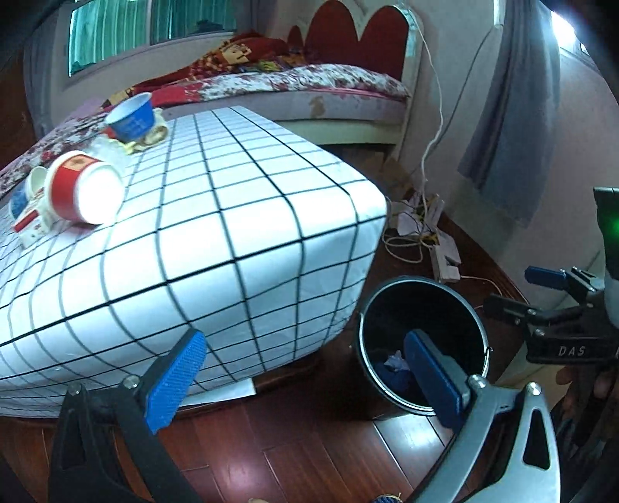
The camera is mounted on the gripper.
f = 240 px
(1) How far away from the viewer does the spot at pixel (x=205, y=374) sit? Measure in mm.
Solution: I'd estimate 244 mm.
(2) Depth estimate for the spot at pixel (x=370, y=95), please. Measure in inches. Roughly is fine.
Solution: Its depth is about 27 in.
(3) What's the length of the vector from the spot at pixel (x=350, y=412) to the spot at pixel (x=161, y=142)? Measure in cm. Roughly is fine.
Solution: Roughly 62 cm.
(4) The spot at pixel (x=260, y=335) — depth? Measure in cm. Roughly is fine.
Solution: It's about 23 cm away.
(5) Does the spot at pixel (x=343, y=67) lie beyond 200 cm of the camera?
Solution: no
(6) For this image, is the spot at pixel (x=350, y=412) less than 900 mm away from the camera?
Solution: yes
